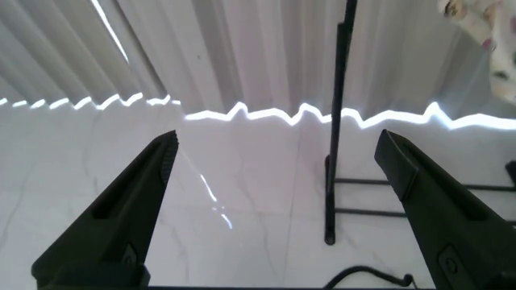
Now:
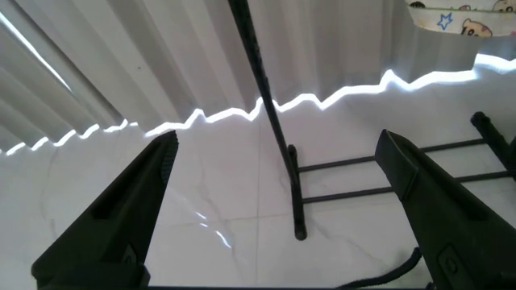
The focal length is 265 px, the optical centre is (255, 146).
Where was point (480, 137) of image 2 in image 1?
[512, 185]
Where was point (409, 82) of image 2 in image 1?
[452, 119]
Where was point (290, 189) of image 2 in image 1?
[324, 197]
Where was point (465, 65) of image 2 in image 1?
[511, 114]
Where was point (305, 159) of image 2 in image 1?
[342, 172]
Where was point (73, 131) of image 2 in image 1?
[117, 96]
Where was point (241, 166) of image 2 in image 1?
[279, 165]
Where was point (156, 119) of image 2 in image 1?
[198, 104]
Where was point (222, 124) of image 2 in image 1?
[263, 123]
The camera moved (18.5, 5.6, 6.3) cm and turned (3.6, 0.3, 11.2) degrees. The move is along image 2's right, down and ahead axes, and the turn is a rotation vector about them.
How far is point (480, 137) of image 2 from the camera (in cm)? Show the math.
In image 1: (512, 185)
Lens distortion: small
Corrected for the turn = (512, 185) rotated by (-3.6, -0.3, -11.2) degrees = (515, 151)
Shift in x = 515 − 480 = 35 px
Pixels from centre = 515 − 255 = 260 px
Depth = (focal length × move right − pixels from centre × move ahead) ÷ shift = (265 × 18.5 − 260 × 6.3) ÷ 35 = (4902.5 − 1638) ÷ 35 = 3264.5 ÷ 35 = 93.3 cm
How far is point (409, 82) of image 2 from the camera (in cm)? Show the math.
In image 1: (452, 119)
Lens distortion: small
Corrected for the turn = (452, 119) rotated by (-3.6, -0.3, -11.2) degrees = (441, 99)
Shift in x = 441 − 409 = 32 px
Pixels from centre = 441 − 255 = 186 px
Depth = (focal length × move right − pixels from centre × move ahead) ÷ shift = (265 × 18.5 − 186 × 6.3) ÷ 32 = (4902.5 − 1171.8) ÷ 32 = 3730.7 ÷ 32 = 116.6 cm
